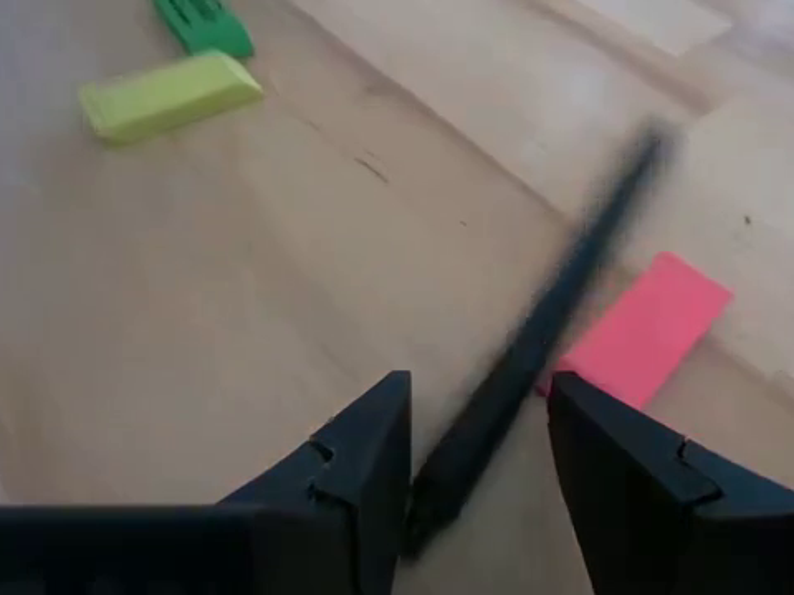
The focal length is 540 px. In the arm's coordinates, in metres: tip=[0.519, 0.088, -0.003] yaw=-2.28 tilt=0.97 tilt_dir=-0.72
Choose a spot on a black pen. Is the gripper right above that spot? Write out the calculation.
Black pen: at (554, 314)
Going straight down, the gripper lands at: (486, 400)
Error right in the image ≈ 0.017 m
Error up in the image ≈ 0.023 m
Image right, in the arm's axes = (cos(yaw), sin(yaw)) = (cos(-2.28), sin(-2.28)) = (-0.651, -0.759)
Image up, in the arm's axes = (-sin(yaw), cos(yaw)) = (0.759, -0.651)
Move = error right * image right + error up * image up = 0.017 * (-0.651, -0.759) + 0.023 * (0.759, -0.651) = (0.006, -0.028) m
New position = tip + move = (0.519, 0.088) + (0.006, -0.028) = (0.525, 0.060) m
Distance to move = sqrt(0.006^2 + (-0.028)^2) = 0.029 m
Lined up (within 0.02 m)? 0.029 >= 0.02, so no
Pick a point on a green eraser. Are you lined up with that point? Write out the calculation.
Green eraser: at (207, 25)
Going straight down, the gripper lands at: (486, 400)
Error right in the image ≈ -0.089 m
Error up in the image ≈ 0.134 m
Image right, in the arm's axes = (cos(yaw), sin(yaw)) = (cos(-2.28), sin(-2.28)) = (-0.651, -0.759)
Image up, in the arm's axes = (-sin(yaw), cos(yaw)) = (0.759, -0.651)
Move = error right * image right + error up * image up = -0.089 * (-0.651, -0.759) + 0.134 * (0.759, -0.651) = (0.160, -0.020) m
New position = tip + move = (0.519, 0.088) + (0.160, -0.020) = (0.679, 0.068) m
Distance to move = sqrt(0.160^2 + (-0.020)^2) = 0.161 m
Lined up (within 0.02 m)? 0.161 >= 0.02, so no
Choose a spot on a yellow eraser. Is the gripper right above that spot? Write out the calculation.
Yellow eraser: at (167, 95)
Going straight down, the gripper lands at: (486, 400)
Error right in the image ≈ -0.091 m
Error up in the image ≈ 0.095 m
Image right, in the arm's axes = (cos(yaw), sin(yaw)) = (cos(-2.28), sin(-2.28)) = (-0.651, -0.759)
Image up, in the arm's axes = (-sin(yaw), cos(yaw)) = (0.759, -0.651)
Move = error right * image right + error up * image up = -0.091 * (-0.651, -0.759) + 0.095 * (0.759, -0.651) = (0.131, 0.007) m
New position = tip + move = (0.519, 0.088) + (0.131, 0.007) = (0.650, 0.095) m
Distance to move = sqrt(0.131^2 + 0.007^2) = 0.131 m
Lined up (within 0.02 m)? 0.131 >= 0.02, so no
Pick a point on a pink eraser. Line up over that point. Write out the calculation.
Pink eraser: at (649, 331)
Going straight down, the gripper lands at: (486, 400)
Error right in the image ≈ 0.037 m
Error up in the image ≈ 0.016 m
Image right, in the arm's axes = (cos(yaw), sin(yaw)) = (cos(-2.28), sin(-2.28)) = (-0.651, -0.759)
Image up, in the arm's axes = (-sin(yaw), cos(yaw)) = (0.759, -0.651)
Move = error right * image right + error up * image up = 0.037 * (-0.651, -0.759) + 0.016 * (0.759, -0.651) = (-0.012, -0.038) m
New position = tip + move = (0.519, 0.088) + (-0.012, -0.038) = (0.507, 0.050) m
Distance to move = sqrt((-0.012)^2 + (-0.038)^2) = 0.040 m
Lined up to begin with (within 0.02 m)? 0.040 >= 0.02, so no
